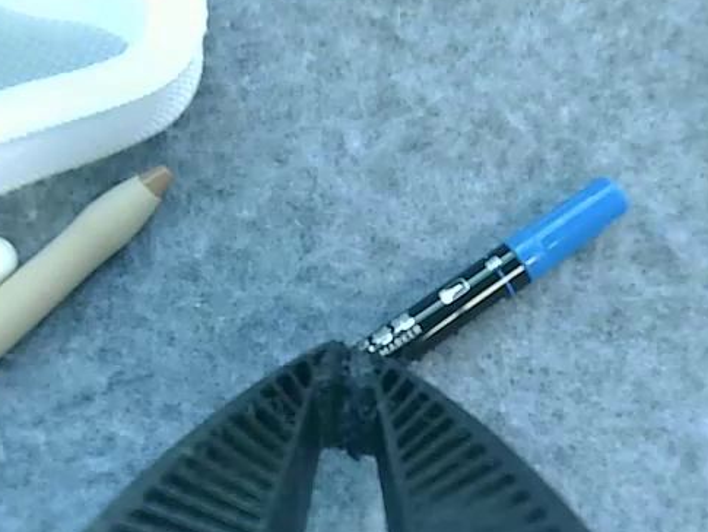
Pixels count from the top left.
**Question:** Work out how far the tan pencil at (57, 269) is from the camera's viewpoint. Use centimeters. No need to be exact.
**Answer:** 14 cm

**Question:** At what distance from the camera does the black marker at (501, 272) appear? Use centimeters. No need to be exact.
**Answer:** 12 cm

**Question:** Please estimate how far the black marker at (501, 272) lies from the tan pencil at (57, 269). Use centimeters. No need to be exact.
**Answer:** 9 cm

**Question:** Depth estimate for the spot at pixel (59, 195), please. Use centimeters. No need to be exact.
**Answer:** 14 cm

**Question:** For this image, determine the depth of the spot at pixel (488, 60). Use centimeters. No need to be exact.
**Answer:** 14 cm

